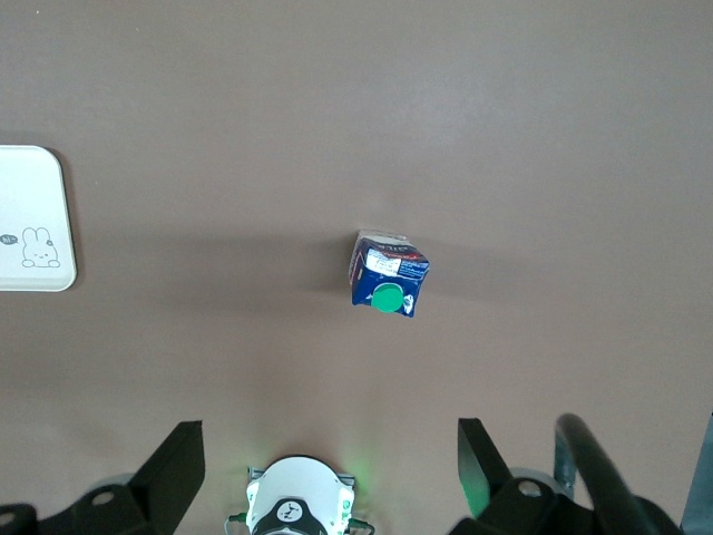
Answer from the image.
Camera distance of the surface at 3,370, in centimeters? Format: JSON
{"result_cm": 72.1}
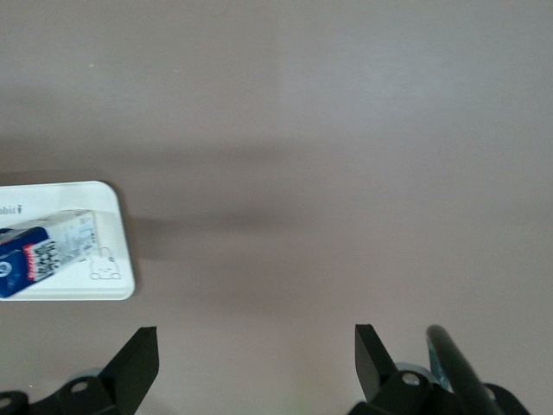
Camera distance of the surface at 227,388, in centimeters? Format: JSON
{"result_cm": 64.9}
